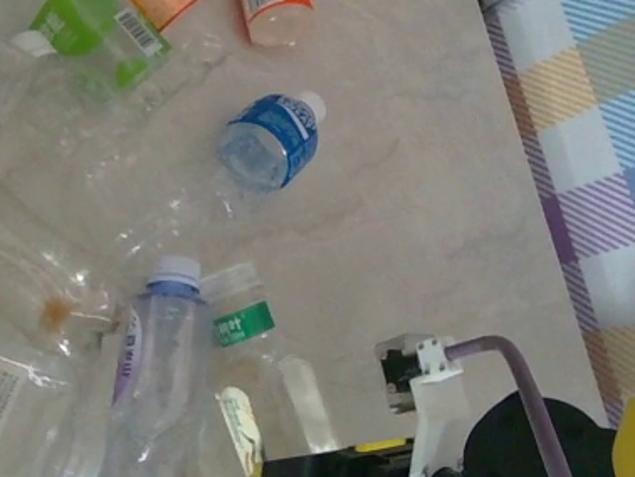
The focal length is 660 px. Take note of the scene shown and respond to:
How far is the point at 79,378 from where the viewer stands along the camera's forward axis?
38.5 cm

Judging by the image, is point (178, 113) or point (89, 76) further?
point (178, 113)

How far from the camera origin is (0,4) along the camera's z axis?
421 millimetres

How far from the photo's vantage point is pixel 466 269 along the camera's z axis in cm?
67.4

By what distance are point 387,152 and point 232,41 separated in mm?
189

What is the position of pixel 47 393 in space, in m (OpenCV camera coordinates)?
(-0.137, 0.079, 0.334)

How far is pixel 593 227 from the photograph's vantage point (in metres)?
0.842

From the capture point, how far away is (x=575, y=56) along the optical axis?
2.787 feet

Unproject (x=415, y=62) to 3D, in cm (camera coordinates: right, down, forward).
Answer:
(10.9, -19.6, 72.9)

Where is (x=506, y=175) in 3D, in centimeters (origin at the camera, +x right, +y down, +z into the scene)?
(22.1, -7.5, 78.2)

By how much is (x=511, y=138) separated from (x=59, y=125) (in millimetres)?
565

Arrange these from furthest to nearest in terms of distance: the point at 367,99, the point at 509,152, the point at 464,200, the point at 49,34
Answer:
the point at 509,152
the point at 464,200
the point at 367,99
the point at 49,34

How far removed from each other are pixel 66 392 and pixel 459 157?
50.8 centimetres

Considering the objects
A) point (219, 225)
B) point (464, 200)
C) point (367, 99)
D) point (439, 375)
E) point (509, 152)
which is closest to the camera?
point (439, 375)

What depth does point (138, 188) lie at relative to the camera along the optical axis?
0.453 meters

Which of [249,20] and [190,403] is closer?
[190,403]

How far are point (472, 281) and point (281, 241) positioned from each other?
0.790 ft

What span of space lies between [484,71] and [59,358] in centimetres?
63.3

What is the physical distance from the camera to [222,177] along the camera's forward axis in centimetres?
50.6

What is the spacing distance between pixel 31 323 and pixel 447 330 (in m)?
0.381

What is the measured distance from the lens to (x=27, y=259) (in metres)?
0.386

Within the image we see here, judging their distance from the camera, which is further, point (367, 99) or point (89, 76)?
point (367, 99)

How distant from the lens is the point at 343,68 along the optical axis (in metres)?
0.642
